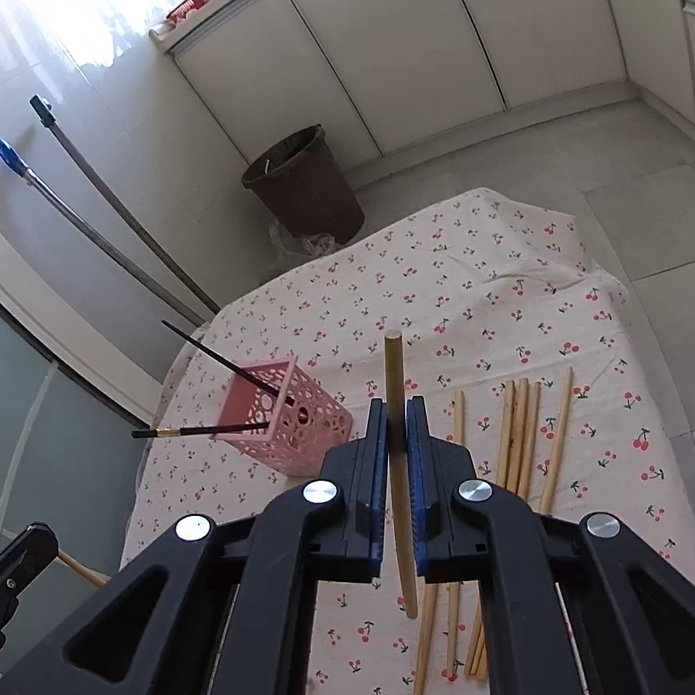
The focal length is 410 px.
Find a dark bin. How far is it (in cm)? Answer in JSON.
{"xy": [299, 180], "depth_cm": 95.1}
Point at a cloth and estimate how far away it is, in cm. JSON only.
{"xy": [491, 285], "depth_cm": 40.8}
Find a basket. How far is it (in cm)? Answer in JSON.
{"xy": [299, 435], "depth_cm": 31.1}
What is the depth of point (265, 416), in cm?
36.0
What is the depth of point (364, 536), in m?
0.068
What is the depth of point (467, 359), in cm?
37.1
